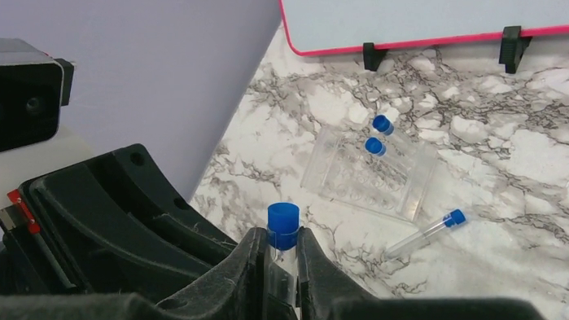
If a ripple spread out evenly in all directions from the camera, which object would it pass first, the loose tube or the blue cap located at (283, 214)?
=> the blue cap
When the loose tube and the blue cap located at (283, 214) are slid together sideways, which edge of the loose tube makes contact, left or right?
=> left
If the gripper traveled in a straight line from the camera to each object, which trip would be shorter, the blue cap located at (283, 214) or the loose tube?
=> the blue cap
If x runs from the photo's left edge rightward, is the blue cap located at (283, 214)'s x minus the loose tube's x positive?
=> no
